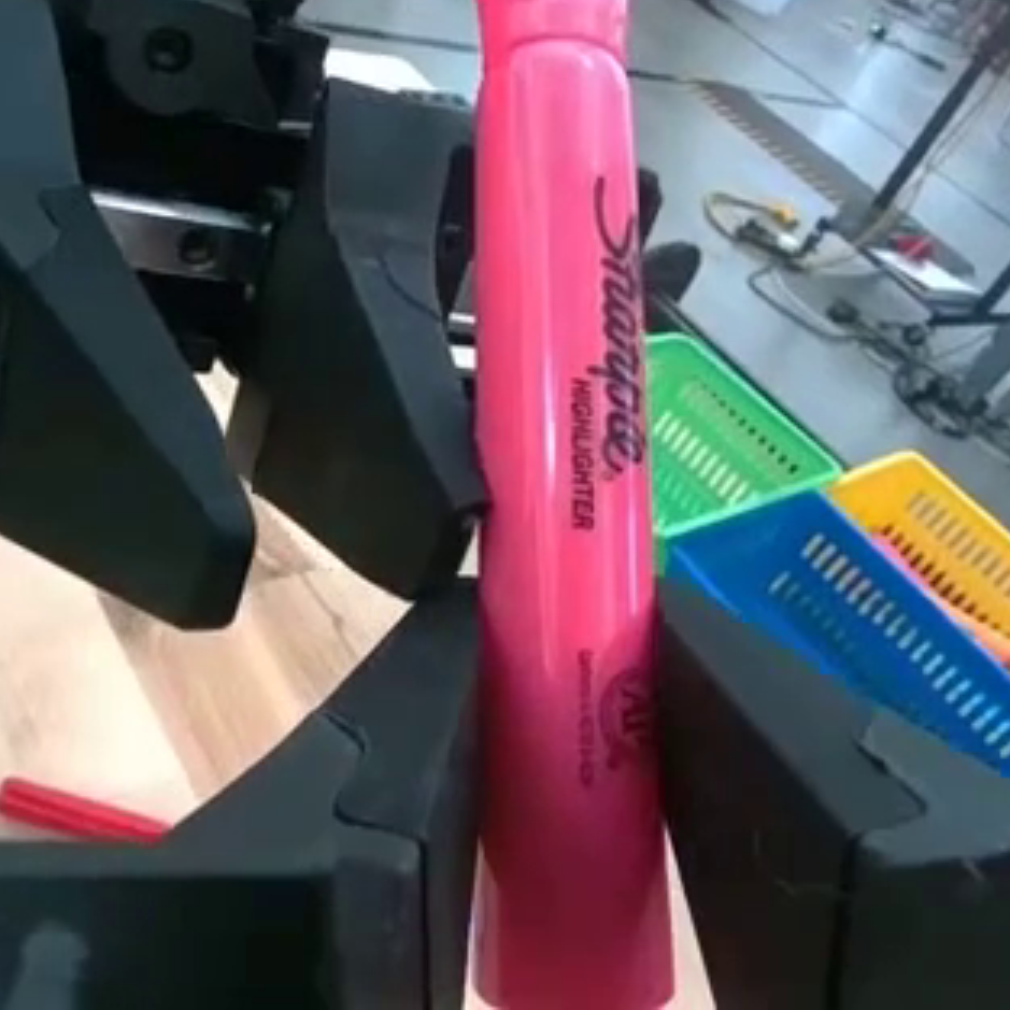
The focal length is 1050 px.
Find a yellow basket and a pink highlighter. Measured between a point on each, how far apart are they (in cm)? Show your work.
Yellow basket: pixel (905, 505), depth ~ 55.3 cm
Pink highlighter: pixel (575, 943), depth ~ 9.0 cm
Offset in the image plane ~ 22.4 cm
Depth offset = 55.3 - 9.0 = 46.3 cm
Straight-line distance = sqrt(offset in the image plane**2 + depth offset**2) = sqrt(22.4**2 + 46.3**2) = 51.4 cm
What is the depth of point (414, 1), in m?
3.771
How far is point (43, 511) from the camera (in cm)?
10.1
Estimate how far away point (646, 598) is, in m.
0.098
